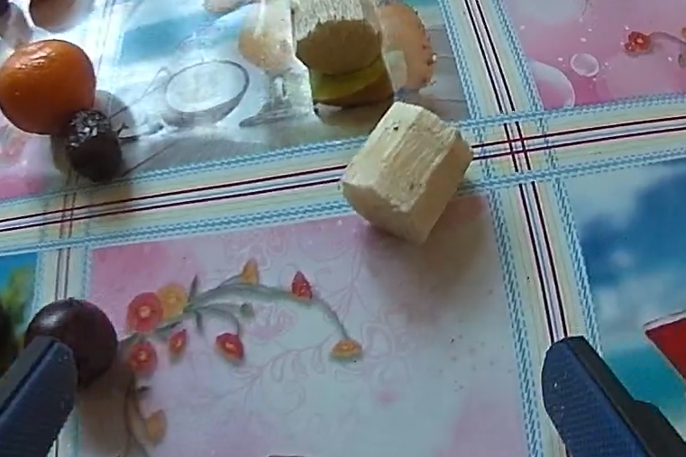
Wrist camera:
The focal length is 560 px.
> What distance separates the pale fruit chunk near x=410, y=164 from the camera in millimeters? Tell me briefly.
The pale fruit chunk near x=410, y=164 lies at roughly 127 millimetres from the camera.
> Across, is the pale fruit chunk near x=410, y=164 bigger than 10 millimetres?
Yep
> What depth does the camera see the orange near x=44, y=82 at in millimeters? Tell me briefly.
The orange near x=44, y=82 appears at a camera distance of 166 millimetres.
